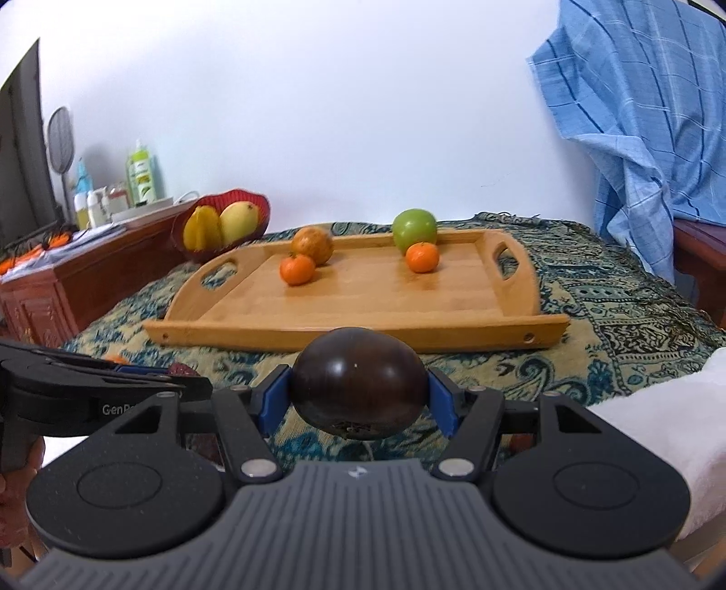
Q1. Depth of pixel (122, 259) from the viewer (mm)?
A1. around 537 millimeters

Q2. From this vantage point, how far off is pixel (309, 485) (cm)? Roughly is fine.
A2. around 5 centimeters

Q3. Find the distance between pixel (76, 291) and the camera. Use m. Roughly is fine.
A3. around 0.43 meters

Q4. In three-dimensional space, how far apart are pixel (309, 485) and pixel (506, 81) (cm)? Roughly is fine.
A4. around 83 centimeters

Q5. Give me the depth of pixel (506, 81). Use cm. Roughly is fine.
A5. around 61 centimeters

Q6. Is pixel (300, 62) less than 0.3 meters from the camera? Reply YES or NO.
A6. NO

